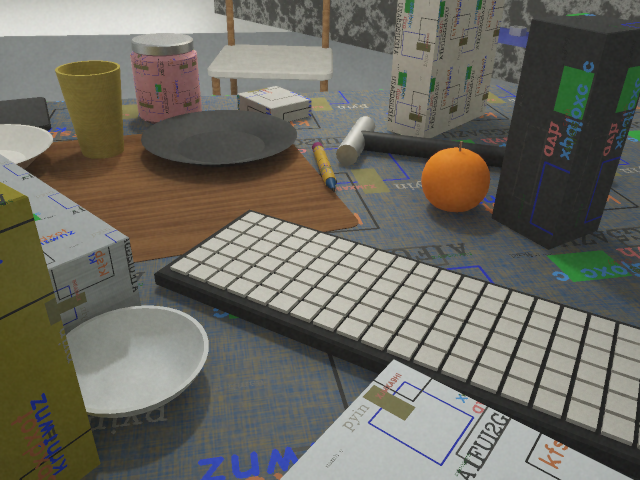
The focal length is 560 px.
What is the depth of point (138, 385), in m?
0.361
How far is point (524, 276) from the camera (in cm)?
48.5
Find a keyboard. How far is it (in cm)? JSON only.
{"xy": [428, 328], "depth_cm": 39.9}
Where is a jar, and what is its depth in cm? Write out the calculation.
Position in the image: (165, 76)
Opposite edges: (160, 33), (172, 116)
Size in pixels = √((172 - 160)² + (116 - 33)²) = 84 px
True size ≈ 11.5 cm
Distance = focal length · true size / size in pixels = 560 · 11.5 / 84 = 76.7 cm
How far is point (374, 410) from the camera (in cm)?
32.5
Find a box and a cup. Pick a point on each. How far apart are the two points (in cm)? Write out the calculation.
Box: pixel (276, 103), depth ≈ 80.0 cm
Cup: pixel (94, 105), depth ≈ 64.3 cm
Offset in the image plane ≈ 20.0 cm
Depth offset = 80.0 - 64.3 = 15.7 cm
Distance = √(offset in the image plane² + depth offset²) = √(20.0² + 15.7²) = 25.4 cm
